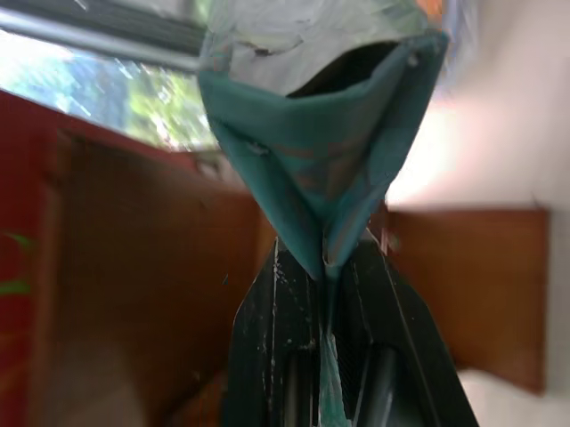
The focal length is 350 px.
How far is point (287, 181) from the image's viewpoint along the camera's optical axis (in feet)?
0.216

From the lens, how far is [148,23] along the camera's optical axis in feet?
2.755

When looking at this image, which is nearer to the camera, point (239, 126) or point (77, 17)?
point (239, 126)

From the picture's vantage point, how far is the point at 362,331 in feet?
0.203

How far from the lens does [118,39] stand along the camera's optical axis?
2.775ft

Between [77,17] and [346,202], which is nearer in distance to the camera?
[346,202]

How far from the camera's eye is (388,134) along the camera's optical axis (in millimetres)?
64

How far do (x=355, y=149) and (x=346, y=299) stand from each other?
0.029 meters

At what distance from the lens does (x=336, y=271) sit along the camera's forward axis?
72 mm

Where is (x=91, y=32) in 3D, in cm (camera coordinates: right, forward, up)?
(-46.7, 83.4, 43.8)

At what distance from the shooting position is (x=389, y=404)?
0.203ft

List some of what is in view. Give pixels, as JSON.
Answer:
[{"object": "green bag", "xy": [321, 151]}]

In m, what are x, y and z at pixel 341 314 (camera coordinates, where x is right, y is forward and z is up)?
(0.011, 0.071, -0.020)

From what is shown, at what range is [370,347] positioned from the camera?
6.0cm

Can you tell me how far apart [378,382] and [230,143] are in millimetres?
52
